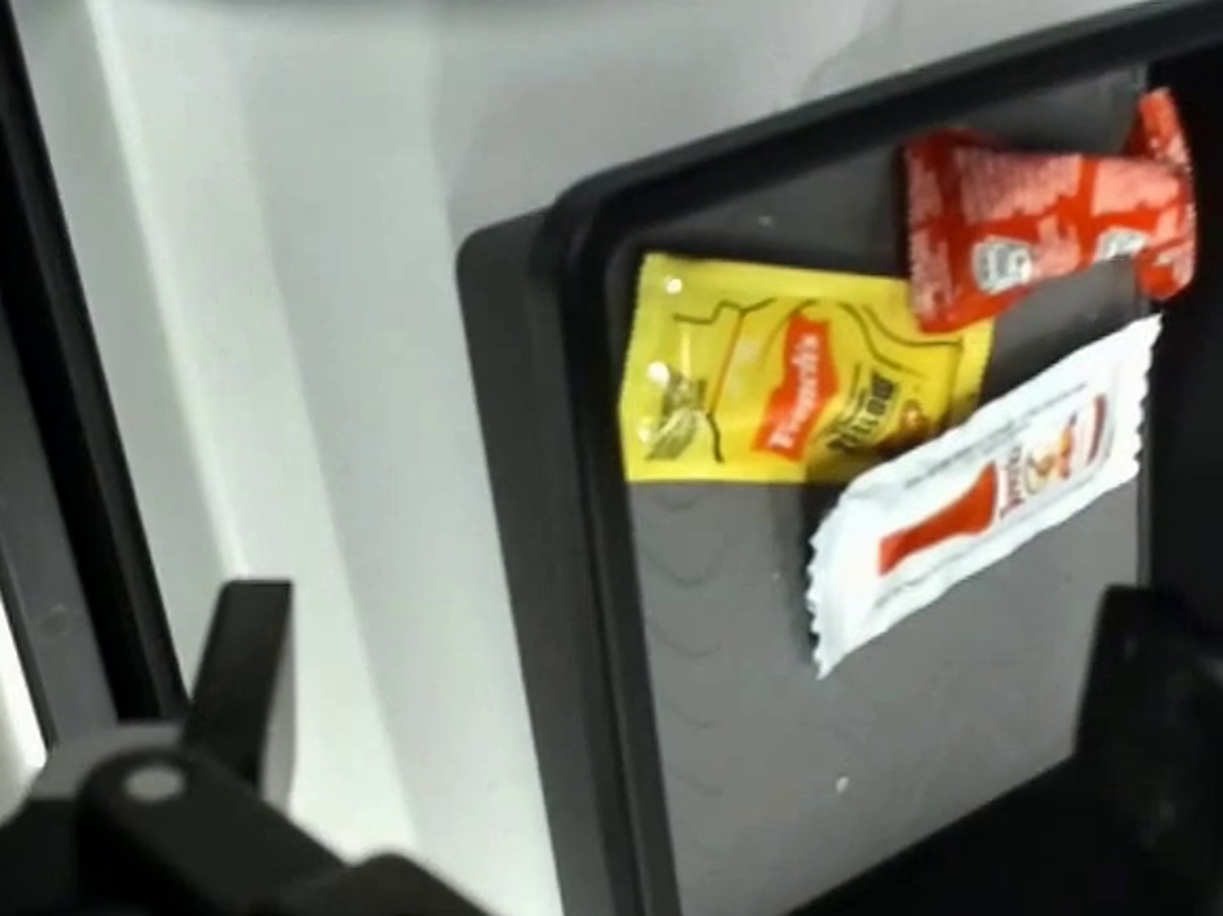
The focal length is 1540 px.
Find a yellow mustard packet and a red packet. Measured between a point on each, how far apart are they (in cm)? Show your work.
Yellow mustard packet: at (793, 383), depth ≈ 24.9 cm
Red packet: at (1026, 215), depth ≈ 25.5 cm
Gap in the image plane ≈ 4.9 cm
Depth gap = 25.5 - 24.9 = 0.6 cm
Total distance = sqrt(gap in the image plane^2 + depth gap^2) = sqrt(4.9^2 + 0.6^2) = 4.9 cm
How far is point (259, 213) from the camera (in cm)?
22.1
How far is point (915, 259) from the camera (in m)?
0.255
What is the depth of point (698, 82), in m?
0.249
